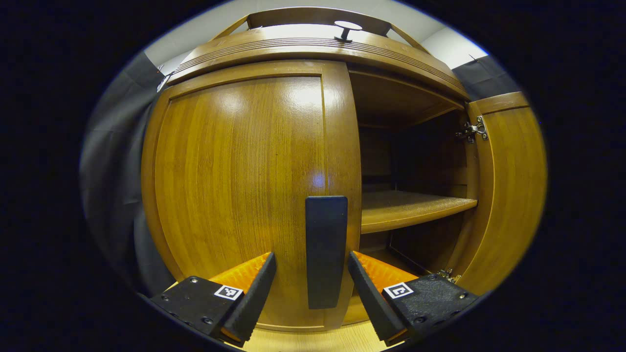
- the depth at the shelf at pixel <411, 208>?
- That's 19.9 cm.
- depth of the surface at <276, 150>
- That's 13.9 cm.
- Please estimate how far the shelf at pixel <411, 208> lies from the surface at <276, 150>.
- Roughly 20.9 cm in a straight line.
- Does the surface at <280, 257> appear deeper in the image than the surface at <316, 201>? True or false?
- True
